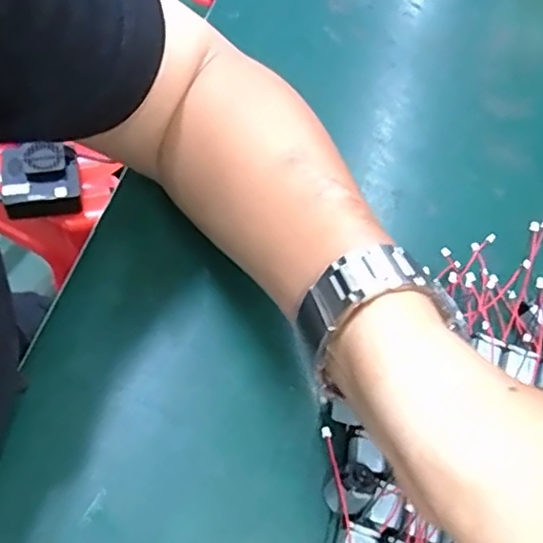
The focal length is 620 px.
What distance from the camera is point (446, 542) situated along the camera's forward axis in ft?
0.992

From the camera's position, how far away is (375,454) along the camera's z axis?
31.9cm

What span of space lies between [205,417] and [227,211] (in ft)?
0.374

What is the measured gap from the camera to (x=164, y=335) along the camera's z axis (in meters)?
0.353

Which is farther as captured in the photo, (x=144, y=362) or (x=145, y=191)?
(x=145, y=191)

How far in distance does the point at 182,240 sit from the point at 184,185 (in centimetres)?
5.8

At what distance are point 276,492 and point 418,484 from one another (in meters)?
0.145

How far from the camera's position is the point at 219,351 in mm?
353

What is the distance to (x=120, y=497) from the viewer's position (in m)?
0.317

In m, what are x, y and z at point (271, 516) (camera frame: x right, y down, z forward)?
(0.000, 0.121, 0.318)

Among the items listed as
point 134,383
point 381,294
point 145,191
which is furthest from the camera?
point 145,191

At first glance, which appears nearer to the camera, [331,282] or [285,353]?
[331,282]

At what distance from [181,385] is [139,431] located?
0.032m

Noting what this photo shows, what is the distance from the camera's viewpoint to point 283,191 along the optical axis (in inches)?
10.72

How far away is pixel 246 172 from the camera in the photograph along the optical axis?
29.1cm

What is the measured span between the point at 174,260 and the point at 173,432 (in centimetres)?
9.8

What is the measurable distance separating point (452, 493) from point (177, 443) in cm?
18.7

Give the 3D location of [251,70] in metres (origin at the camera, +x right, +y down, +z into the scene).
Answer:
(-0.011, -0.108, 0.329)

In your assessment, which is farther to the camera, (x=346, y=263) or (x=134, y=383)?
(x=134, y=383)

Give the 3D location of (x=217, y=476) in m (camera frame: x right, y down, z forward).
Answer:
(-0.028, 0.104, 0.327)

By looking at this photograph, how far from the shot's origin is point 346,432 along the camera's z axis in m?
0.330

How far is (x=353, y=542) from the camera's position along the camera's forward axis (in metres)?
0.300

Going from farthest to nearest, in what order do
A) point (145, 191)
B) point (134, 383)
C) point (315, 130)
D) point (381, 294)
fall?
point (145, 191), point (134, 383), point (315, 130), point (381, 294)
